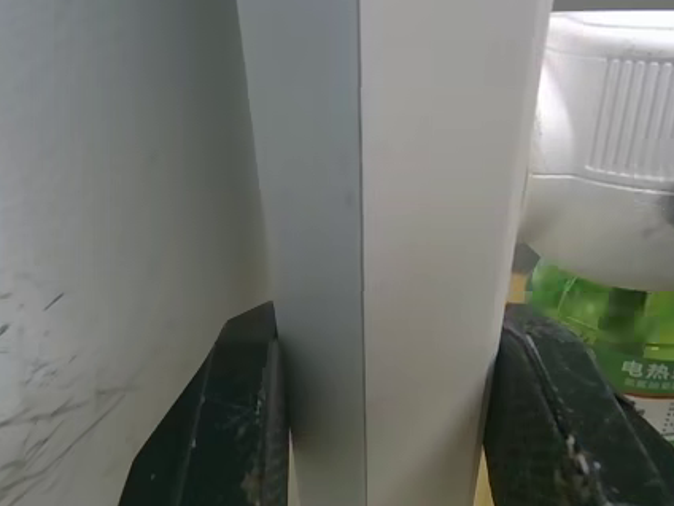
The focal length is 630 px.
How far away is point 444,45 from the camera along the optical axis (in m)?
0.062

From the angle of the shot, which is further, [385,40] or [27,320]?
[27,320]

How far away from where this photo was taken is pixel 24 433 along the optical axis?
0.286ft

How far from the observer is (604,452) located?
6.2 centimetres

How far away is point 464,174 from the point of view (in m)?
0.067

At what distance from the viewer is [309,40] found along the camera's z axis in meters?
0.063

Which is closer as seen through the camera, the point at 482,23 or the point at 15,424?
the point at 482,23

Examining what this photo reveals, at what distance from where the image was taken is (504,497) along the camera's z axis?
0.077 m

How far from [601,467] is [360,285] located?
0.031 m

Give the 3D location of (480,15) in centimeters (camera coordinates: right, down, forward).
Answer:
(1.4, -2.3, 6.1)

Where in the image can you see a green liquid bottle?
(638,346)

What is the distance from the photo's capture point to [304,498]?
9.6cm

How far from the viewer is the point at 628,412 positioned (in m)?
0.067

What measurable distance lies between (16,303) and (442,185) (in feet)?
0.190

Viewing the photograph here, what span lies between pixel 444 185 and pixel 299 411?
3.8 centimetres

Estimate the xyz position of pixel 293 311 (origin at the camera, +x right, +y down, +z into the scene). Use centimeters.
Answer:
(-0.5, 0.7, 7.7)

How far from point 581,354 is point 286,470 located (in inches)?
1.57
